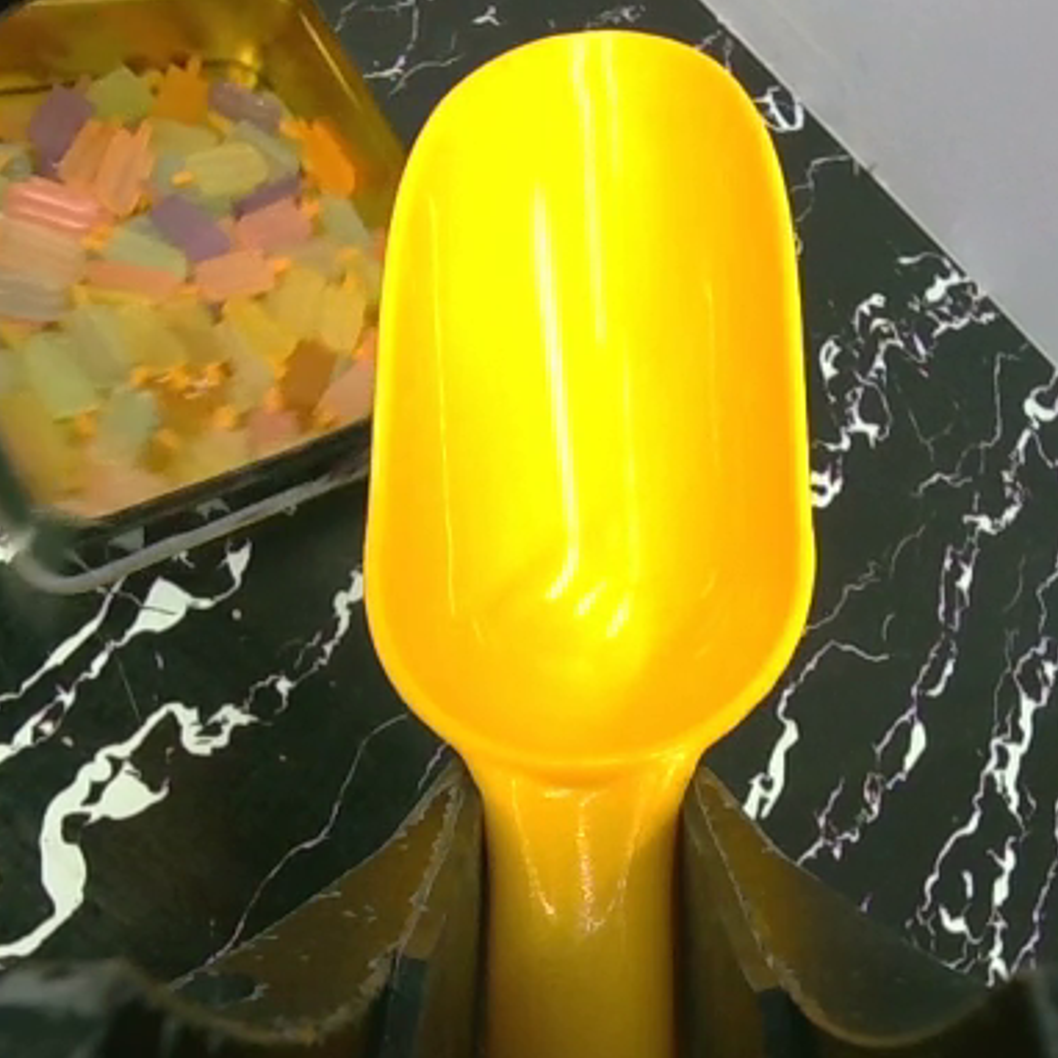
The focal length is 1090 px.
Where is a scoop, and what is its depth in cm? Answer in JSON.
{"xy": [588, 555], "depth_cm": 15.5}
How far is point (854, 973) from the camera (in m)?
0.082
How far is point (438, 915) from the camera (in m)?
0.098
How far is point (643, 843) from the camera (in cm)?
12.4
